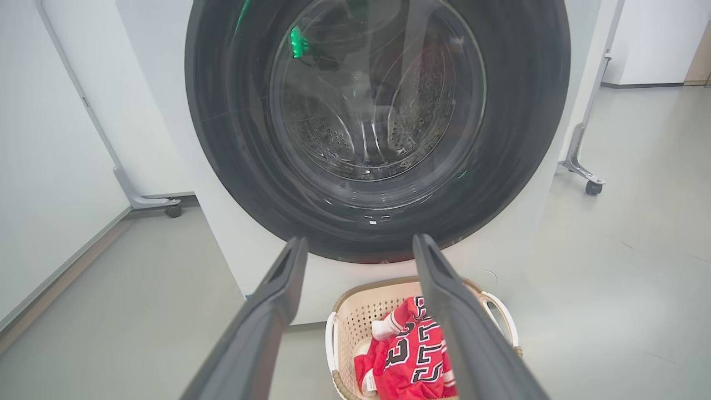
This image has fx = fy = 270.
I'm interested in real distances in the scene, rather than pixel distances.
From point (203, 346) to point (71, 306) it is 36.5 centimeters.
In camera coordinates, point (652, 321) has a depth of 60.2 centimeters.
Point (125, 184) has a depth from the camera of 91.2 centimeters.
The distance between the camera and point (215, 274) comes out to 69.5 centimeters.
From the camera's viewpoint, the farther of point (407, 381) and point (203, 346) is point (203, 346).
The camera is separated from point (165, 377) by 47.9 centimeters.
The actual distance between point (407, 381) and point (215, 274) is close to 54.8 centimeters.
Point (71, 306) has a depth from the camera of 59.3 centimeters.
